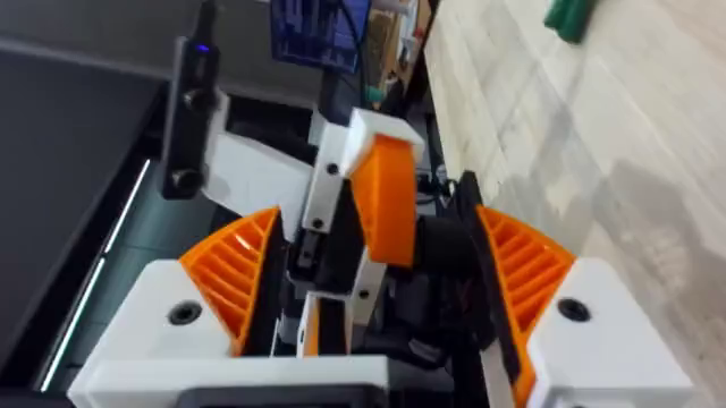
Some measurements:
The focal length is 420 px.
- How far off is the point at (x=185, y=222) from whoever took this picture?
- 3.60 m
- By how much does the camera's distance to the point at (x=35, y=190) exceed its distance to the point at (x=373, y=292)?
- 2.21 m
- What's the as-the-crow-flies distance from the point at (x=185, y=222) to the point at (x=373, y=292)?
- 3.66 m
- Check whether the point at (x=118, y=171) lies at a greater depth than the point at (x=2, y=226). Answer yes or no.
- yes
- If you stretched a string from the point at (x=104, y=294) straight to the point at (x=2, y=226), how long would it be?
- 1.04 m
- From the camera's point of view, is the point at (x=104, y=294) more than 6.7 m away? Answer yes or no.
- no
